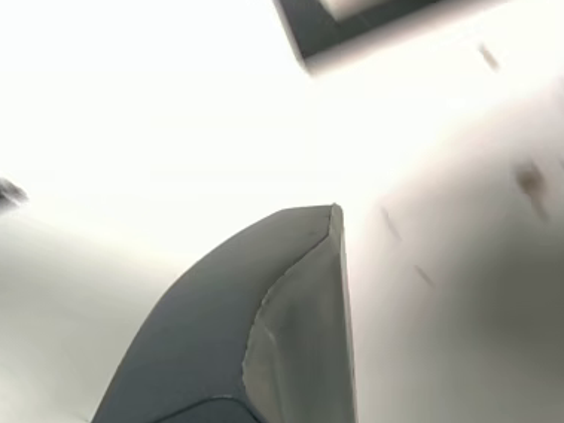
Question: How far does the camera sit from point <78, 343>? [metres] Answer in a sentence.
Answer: From the lens, point <78, 343> is about 0.337 metres away.

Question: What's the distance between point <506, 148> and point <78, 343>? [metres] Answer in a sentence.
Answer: A string stretched from point <506, 148> to point <78, 343> would measure 0.253 metres.

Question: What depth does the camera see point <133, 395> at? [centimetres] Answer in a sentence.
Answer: The range from the camera to point <133, 395> is 7.7 centimetres.

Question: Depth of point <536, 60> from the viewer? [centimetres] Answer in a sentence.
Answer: Point <536, 60> has a depth from the camera of 22.8 centimetres.

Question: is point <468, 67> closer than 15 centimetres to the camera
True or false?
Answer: False.

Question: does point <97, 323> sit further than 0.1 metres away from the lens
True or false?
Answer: True.

